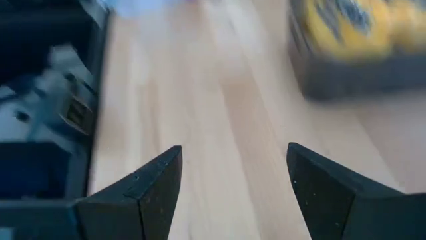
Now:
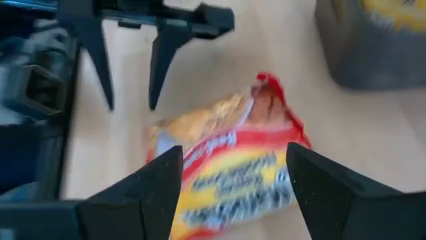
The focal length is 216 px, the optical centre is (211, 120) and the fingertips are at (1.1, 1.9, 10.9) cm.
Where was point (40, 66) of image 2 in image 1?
[74, 95]
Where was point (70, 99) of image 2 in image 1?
[93, 124]
